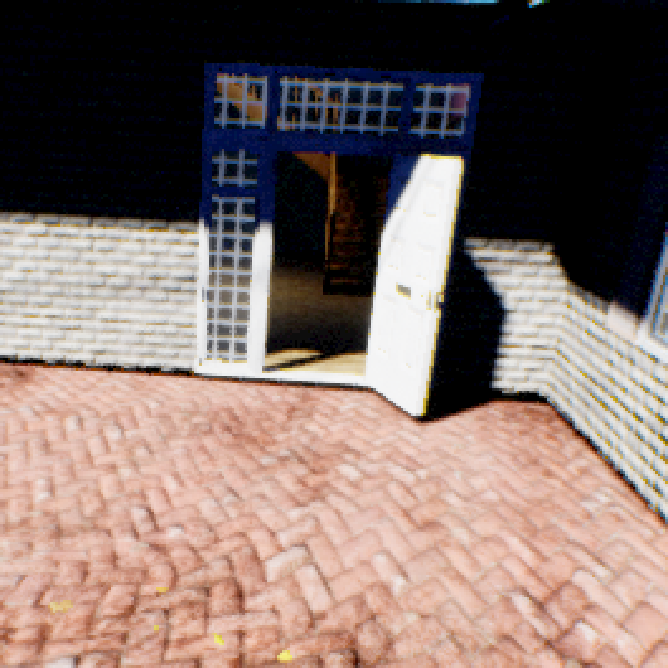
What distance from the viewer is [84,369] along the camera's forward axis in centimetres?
871

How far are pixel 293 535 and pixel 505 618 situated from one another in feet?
4.68

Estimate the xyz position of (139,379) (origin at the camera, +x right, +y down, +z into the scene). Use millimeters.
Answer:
(-2073, 510, 8460)

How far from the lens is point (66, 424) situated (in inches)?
266

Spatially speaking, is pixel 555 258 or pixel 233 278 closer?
pixel 555 258

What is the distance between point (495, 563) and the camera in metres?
5.07

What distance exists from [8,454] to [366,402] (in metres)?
3.80

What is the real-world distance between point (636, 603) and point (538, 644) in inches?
35.7

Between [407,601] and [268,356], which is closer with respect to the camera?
[407,601]

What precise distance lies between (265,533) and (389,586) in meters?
0.93

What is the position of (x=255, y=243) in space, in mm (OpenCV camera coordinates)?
(-823, -832, 8417)

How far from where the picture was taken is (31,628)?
11.9 feet

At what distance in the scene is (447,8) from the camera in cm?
681

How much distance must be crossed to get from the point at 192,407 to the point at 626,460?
12.4 ft

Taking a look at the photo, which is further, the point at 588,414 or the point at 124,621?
the point at 588,414

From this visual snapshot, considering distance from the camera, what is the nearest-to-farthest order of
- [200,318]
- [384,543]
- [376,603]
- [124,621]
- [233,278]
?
[124,621] < [376,603] < [384,543] < [200,318] < [233,278]

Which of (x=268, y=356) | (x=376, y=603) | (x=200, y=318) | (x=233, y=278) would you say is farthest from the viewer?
(x=233, y=278)

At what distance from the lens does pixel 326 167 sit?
16.0 metres

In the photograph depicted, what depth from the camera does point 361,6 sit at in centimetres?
681

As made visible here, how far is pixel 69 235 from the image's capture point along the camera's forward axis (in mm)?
8263

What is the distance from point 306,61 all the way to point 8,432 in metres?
4.32

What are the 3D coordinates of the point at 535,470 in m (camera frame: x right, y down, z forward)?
(1.64, 1.18, 6.90)

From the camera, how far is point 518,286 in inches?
339
